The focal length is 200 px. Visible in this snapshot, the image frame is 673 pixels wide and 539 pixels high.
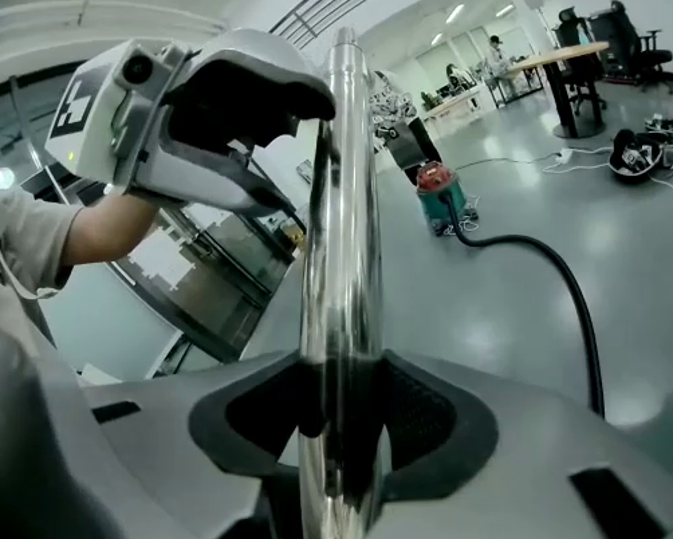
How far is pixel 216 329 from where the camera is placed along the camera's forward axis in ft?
6.378

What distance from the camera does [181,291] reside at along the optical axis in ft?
5.788

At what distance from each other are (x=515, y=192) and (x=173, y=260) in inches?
122.17

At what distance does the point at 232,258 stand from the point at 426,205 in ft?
7.152

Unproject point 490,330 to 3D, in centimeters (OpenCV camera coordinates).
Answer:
(67.0, 28.0, 74.8)

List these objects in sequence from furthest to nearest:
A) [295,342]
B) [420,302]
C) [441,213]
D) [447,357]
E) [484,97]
1. [484,97]
2. [295,342]
3. [441,213]
4. [420,302]
5. [447,357]

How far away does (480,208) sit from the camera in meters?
1.287

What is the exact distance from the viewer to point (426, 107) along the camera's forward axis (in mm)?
6114

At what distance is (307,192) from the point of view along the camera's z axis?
362.8 cm

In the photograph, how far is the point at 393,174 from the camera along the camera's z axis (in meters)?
3.209

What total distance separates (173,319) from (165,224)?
39.49 inches

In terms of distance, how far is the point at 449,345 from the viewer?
2.751 feet

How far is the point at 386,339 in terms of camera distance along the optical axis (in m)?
1.100

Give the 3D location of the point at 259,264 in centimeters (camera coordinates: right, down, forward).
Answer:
(-104.3, -5.6, 265.4)

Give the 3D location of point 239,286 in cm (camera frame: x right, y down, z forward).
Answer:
(-116.8, 21.2, 232.1)

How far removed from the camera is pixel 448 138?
285.4 centimetres

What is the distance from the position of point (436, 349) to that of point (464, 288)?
364 mm

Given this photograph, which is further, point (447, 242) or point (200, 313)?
point (200, 313)

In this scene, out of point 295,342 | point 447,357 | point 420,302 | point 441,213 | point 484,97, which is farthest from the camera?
point 484,97

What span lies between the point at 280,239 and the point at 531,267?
305.5 cm

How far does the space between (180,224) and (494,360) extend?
280.6cm

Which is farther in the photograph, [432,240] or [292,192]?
[292,192]

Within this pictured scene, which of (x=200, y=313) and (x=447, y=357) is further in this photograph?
(x=200, y=313)
